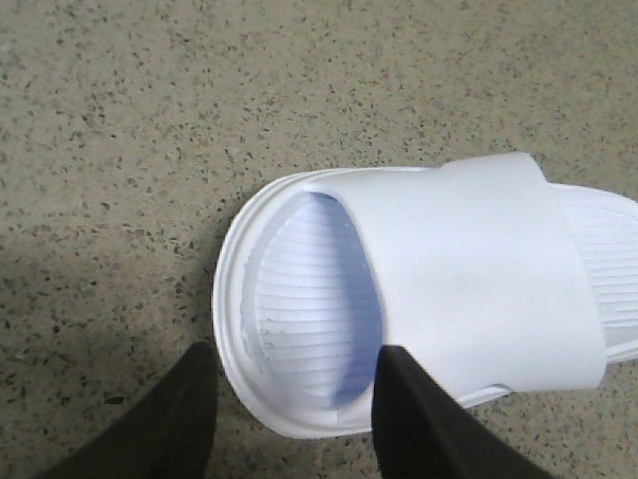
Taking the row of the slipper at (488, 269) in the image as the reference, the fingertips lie below it.
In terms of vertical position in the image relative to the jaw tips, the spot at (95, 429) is further down.
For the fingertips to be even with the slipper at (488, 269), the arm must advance 0.06 metres.
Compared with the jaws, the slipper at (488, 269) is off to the right.
